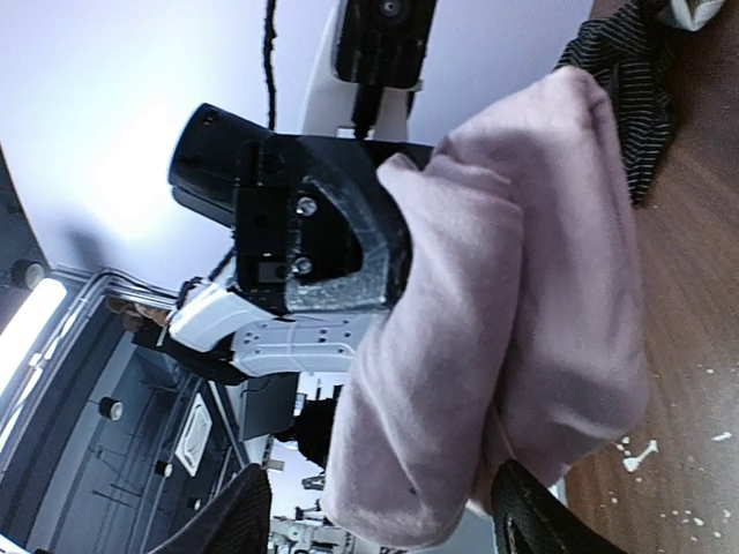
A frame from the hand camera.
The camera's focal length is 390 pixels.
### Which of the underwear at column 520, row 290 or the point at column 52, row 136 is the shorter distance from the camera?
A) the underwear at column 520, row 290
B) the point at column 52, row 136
A

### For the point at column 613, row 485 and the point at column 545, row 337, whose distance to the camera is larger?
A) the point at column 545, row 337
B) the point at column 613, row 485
B

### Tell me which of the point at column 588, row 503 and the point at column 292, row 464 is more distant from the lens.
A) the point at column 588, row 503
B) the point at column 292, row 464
B

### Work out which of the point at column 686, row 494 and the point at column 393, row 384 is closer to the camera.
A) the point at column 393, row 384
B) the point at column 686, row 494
A

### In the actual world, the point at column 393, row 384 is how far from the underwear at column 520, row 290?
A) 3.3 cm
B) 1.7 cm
A

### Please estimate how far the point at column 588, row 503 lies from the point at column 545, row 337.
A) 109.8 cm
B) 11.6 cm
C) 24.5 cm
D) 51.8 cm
C

